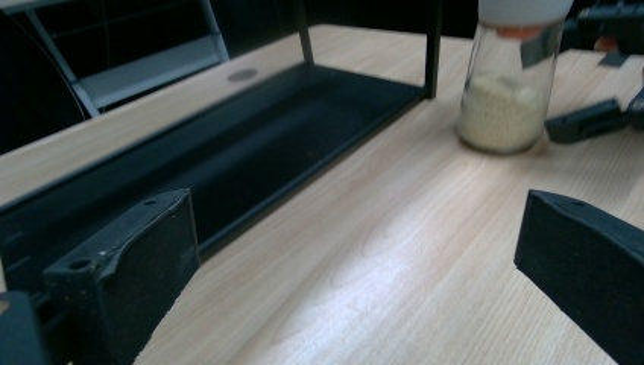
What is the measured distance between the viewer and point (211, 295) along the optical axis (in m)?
0.203

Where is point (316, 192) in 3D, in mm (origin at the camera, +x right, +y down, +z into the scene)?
(-4, 7, 260)

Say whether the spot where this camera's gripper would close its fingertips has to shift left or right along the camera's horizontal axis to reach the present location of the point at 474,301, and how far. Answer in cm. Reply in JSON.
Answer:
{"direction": "right", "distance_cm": 7.1}

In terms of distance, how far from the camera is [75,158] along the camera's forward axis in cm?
33.9

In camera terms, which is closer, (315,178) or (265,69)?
(315,178)

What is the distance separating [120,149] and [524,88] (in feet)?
1.206

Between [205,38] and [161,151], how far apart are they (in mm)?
1404

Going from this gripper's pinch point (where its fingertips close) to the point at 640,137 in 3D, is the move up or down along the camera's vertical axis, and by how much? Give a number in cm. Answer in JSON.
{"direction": "up", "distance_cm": 4.2}

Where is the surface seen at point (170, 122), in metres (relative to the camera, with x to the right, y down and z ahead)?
(-0.169, -0.068, 0.368)

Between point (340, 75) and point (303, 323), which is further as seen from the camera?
point (340, 75)

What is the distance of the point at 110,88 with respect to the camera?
1392 millimetres

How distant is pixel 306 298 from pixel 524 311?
0.373 feet

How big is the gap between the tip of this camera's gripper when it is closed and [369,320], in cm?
9.1

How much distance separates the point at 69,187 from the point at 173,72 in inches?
53.98

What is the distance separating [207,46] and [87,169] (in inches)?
55.16

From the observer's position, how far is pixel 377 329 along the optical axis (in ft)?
0.561

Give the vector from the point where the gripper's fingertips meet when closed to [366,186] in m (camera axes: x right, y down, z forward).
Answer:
(0.025, -0.005, 0.144)

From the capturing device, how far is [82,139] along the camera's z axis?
37.0cm

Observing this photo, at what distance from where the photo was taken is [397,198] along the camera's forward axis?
0.794ft

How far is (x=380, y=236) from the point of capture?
21.7cm

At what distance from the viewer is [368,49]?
0.440 metres

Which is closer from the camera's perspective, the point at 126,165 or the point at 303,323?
the point at 303,323

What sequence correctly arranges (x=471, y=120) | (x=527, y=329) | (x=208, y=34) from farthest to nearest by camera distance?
(x=208, y=34)
(x=471, y=120)
(x=527, y=329)

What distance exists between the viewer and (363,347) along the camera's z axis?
165mm

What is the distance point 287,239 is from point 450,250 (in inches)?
4.16

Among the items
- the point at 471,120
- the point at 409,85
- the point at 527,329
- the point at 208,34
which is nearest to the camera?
the point at 527,329

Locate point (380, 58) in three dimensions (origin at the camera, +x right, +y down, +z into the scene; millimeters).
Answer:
(73, -155, 410)
